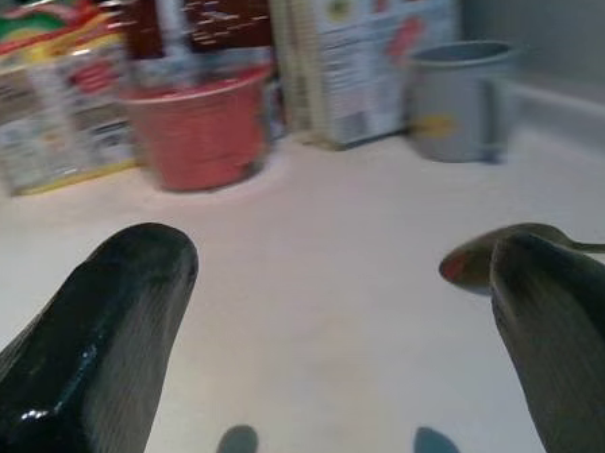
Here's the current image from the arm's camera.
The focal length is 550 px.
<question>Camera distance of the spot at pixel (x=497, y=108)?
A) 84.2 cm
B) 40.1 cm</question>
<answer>B</answer>
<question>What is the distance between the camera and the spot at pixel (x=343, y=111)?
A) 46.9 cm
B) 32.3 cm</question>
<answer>A</answer>
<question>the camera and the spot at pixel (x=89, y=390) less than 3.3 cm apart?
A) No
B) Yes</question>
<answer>A</answer>
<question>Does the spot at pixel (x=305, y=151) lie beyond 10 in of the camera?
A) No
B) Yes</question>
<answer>B</answer>
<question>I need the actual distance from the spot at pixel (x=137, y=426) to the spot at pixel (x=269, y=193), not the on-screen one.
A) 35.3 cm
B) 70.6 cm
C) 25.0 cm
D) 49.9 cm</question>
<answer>A</answer>
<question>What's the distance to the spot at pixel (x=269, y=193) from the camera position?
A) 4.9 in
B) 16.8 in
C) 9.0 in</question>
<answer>B</answer>
